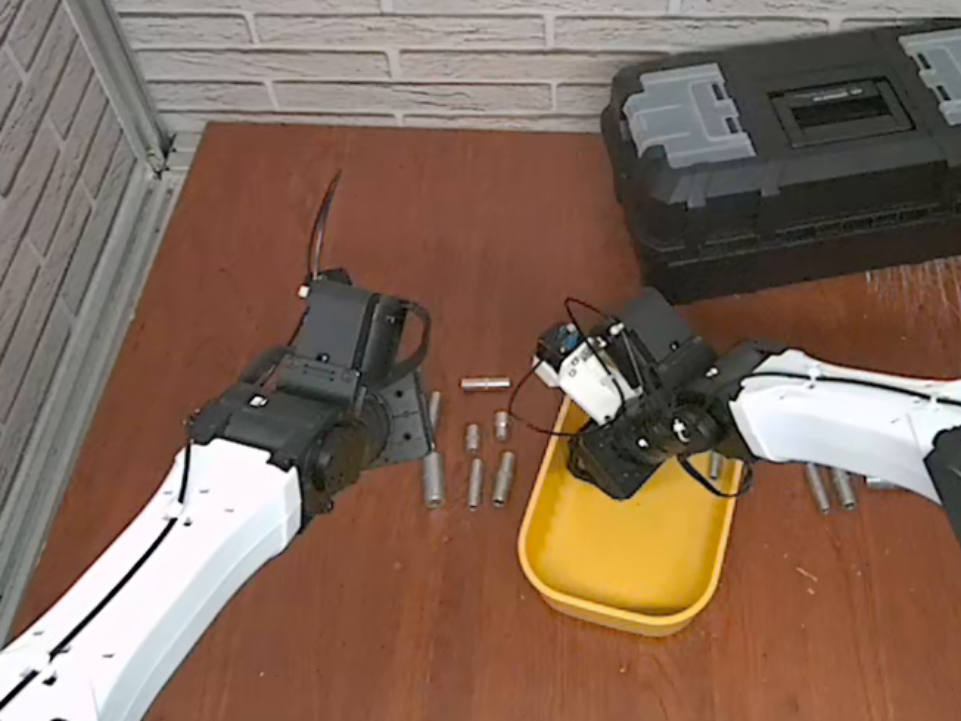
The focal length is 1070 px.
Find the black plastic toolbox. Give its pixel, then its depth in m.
(790, 162), 0.985 m
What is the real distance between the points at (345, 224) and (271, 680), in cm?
48.0
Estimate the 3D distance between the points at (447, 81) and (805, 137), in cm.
43.3
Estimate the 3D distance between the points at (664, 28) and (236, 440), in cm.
71.6
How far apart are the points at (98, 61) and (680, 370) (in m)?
0.75
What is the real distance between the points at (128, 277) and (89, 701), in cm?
78.6
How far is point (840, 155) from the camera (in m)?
0.99
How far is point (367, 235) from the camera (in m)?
1.15
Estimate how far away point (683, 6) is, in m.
1.13
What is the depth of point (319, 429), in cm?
59.2
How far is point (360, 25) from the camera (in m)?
1.15
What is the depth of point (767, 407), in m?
0.69
